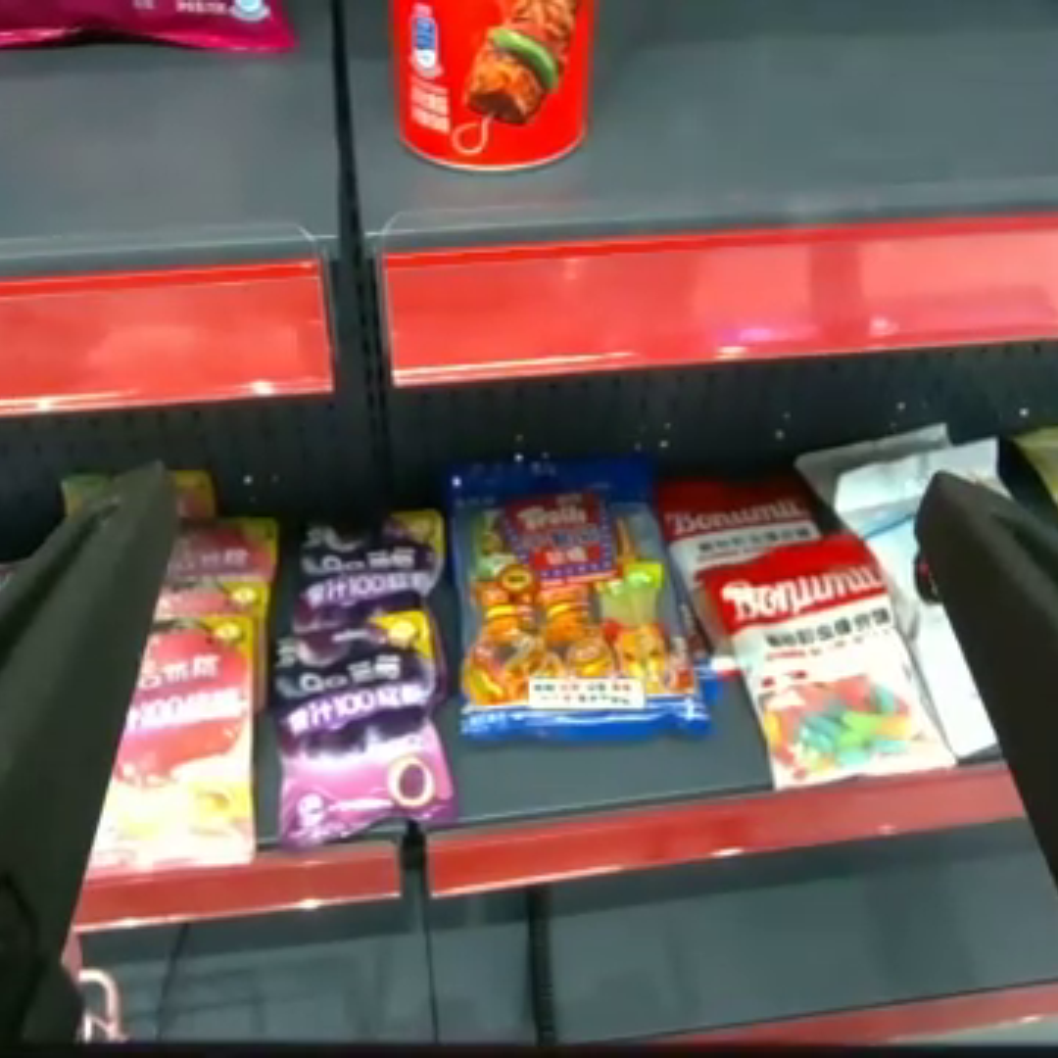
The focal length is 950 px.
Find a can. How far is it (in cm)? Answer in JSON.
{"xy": [492, 63], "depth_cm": 28.8}
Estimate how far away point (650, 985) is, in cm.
92.7
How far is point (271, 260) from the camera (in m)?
0.274
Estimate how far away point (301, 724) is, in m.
0.624
